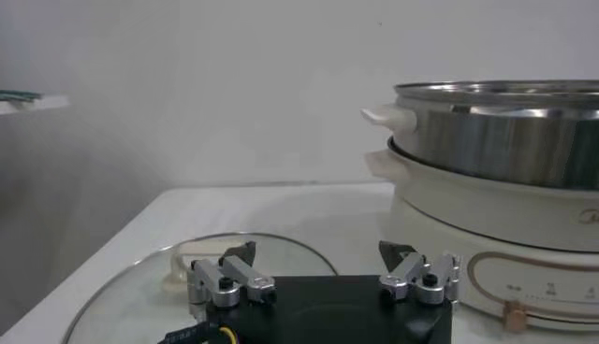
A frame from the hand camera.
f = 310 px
How far does the camera sit from the spot at (326, 56)? In inches, please.
About 23.5in from the camera.
Estimate the distance from the camera to the spot at (572, 265). In inches, please.
Around 9.8in.
What is the distance between the camera and the spot at (573, 172)? In inches, please.
Its depth is about 8.9in.
